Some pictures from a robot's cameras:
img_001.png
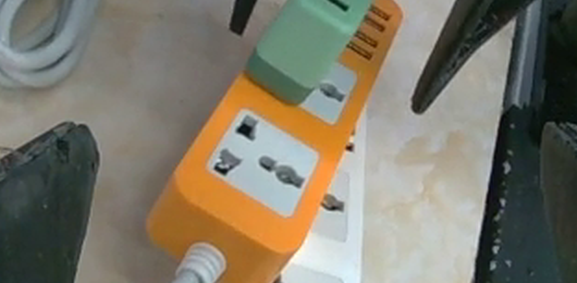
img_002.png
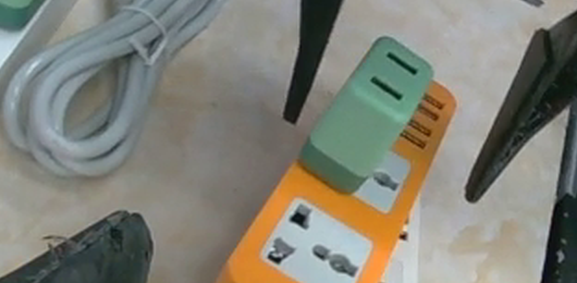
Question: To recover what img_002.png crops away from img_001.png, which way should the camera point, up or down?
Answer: Down.

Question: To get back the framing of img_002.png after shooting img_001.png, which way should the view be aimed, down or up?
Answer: Up.

